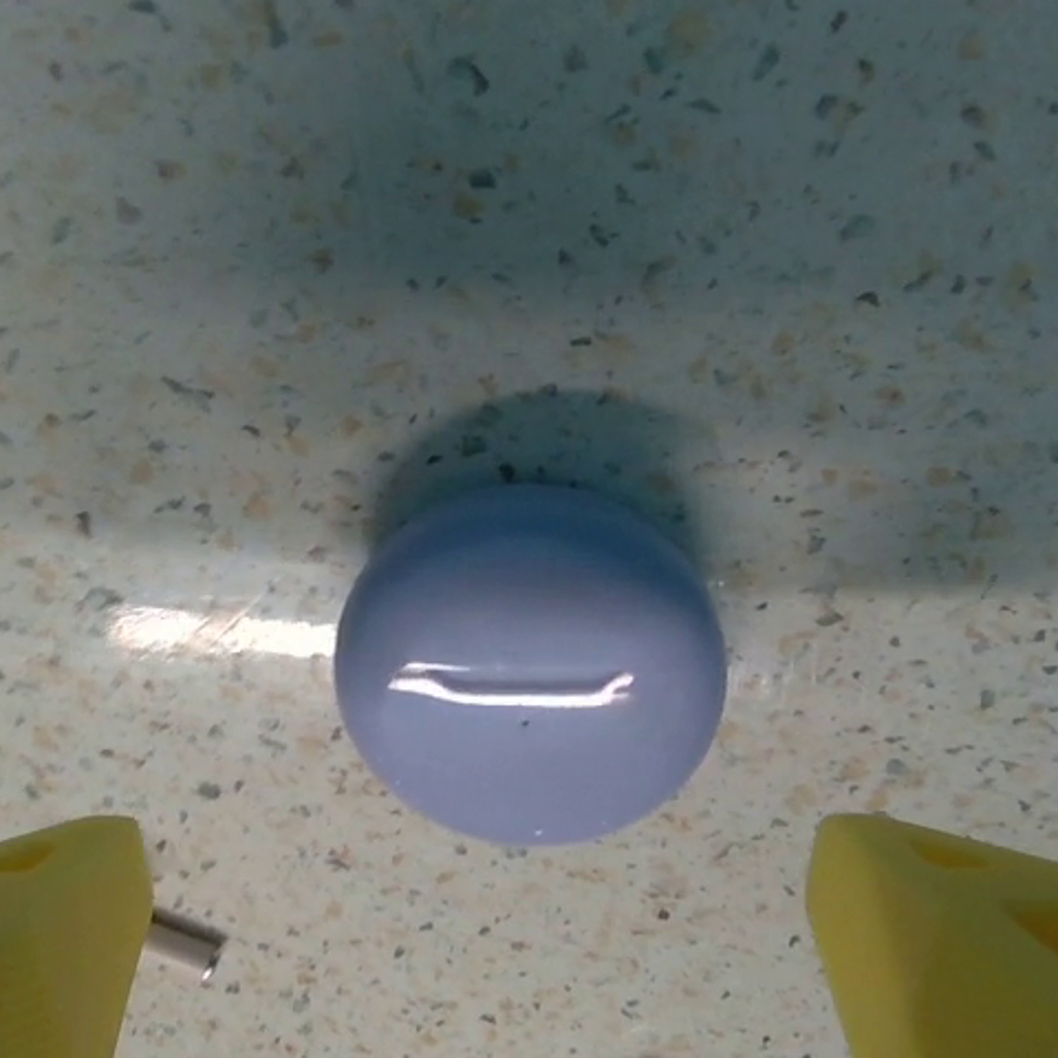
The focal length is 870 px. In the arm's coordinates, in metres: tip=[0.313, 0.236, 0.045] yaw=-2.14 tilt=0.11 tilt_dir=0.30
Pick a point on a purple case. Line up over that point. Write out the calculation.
Purple case: pixel (527, 664)
Spot straight below the gripper: (485, 768)
Gap right in the picture ~ 0.005 m
Gap up in the picture ~ 0.015 m
Picture right, in the arm's axes = (cos(yaw), sin(yaw)) = (cos(-2.14), sin(-2.14)) = (-0.539, -0.842)
Picture up, in the arm's axes = (-sin(yaw), cos(yaw)) = (0.842, -0.539)
Move = gap right * picture right + gap up * picture up = 0.005 * (-0.539, -0.842) + 0.015 * (0.842, -0.539) = (0.010, -0.012) m
New position = tip + move = (0.313, 0.236) + (0.010, -0.012) = (0.323, 0.224) m
Length of the move = sqrt(0.010**2 + (-0.012)**2) = 0.016 m
Lined up before moving (within 0.02 m)? 0.016 < 0.02, so yes
